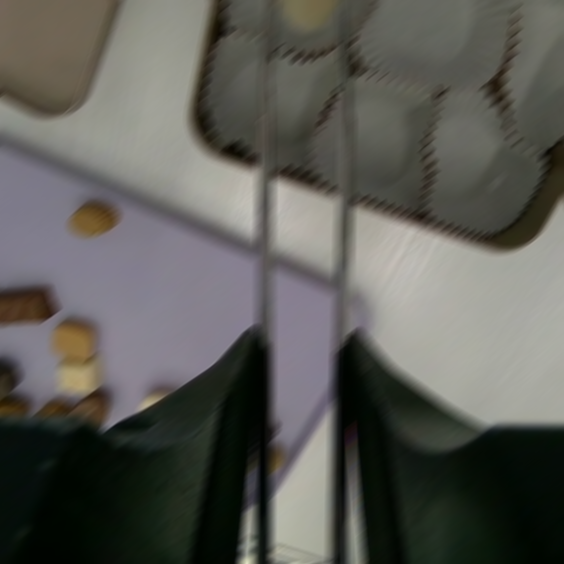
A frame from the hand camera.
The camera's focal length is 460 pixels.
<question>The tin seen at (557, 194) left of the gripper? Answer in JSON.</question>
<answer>{"result": false}</answer>
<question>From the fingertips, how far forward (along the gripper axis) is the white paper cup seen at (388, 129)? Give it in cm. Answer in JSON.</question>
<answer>{"result_cm": 15.3}</answer>
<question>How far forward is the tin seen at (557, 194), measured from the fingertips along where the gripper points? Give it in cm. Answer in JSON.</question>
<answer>{"result_cm": 9.5}</answer>
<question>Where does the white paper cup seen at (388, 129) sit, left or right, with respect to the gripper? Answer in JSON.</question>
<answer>{"result": "right"}</answer>
